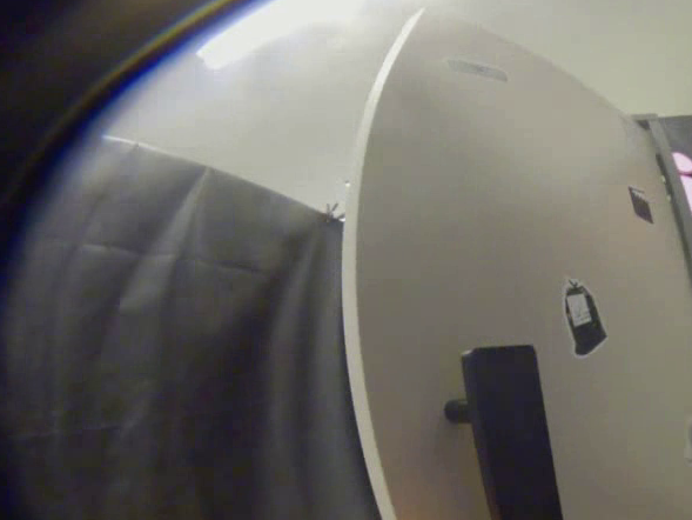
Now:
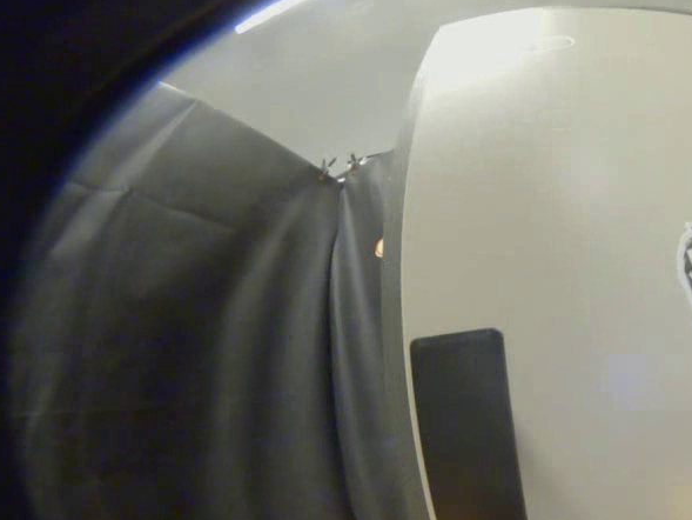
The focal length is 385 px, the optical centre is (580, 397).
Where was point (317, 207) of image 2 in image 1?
[327, 247]
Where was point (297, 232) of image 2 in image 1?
[315, 270]
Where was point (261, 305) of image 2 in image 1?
[295, 331]
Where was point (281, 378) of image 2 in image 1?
[315, 385]
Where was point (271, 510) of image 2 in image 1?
[311, 483]
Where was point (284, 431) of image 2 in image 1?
[320, 424]
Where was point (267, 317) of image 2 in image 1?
[300, 340]
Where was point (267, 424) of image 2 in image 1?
[307, 419]
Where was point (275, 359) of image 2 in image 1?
[310, 371]
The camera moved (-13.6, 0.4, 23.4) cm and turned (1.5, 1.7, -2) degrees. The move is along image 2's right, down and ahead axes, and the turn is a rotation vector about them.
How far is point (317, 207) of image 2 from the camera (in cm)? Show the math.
Same point in image 1: (327, 247)
Lens distortion: too large to triangulate
Estimated depth ≈ 66.4 cm
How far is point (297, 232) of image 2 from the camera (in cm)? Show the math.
Same point in image 1: (315, 270)
Lens distortion: too large to triangulate
Estimated depth ≈ 61.2 cm
